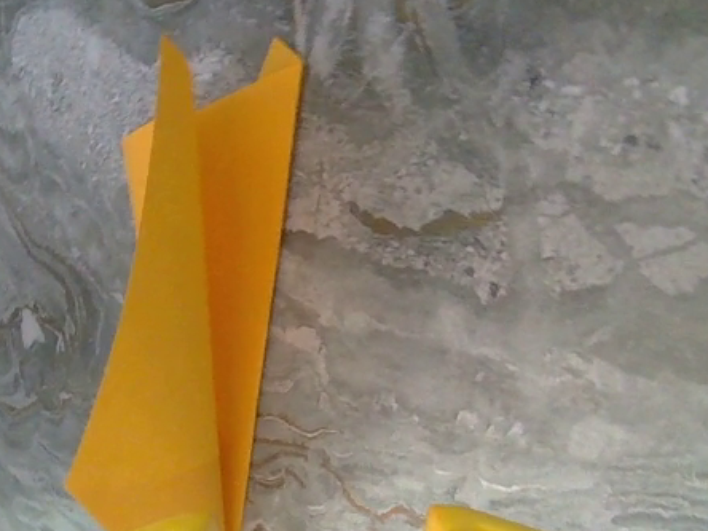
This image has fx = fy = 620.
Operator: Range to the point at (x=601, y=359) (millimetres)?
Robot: About 123 mm
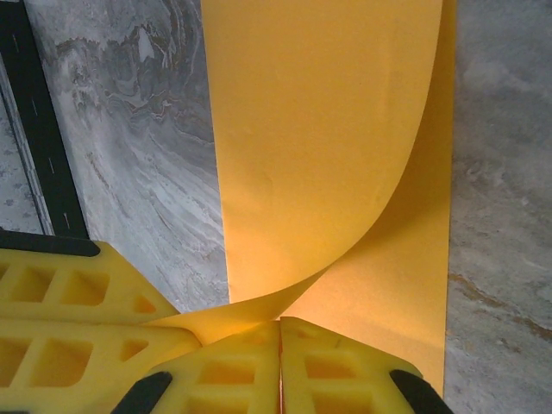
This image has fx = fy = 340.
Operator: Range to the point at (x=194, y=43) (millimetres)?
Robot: About 153 mm
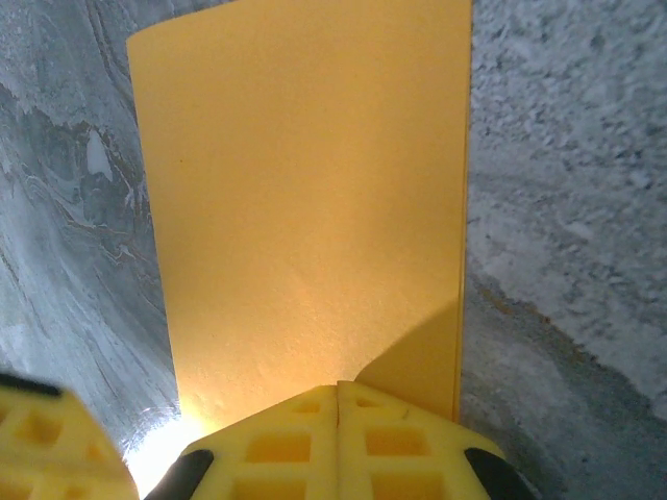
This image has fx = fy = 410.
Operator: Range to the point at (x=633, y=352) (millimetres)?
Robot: About 56 mm
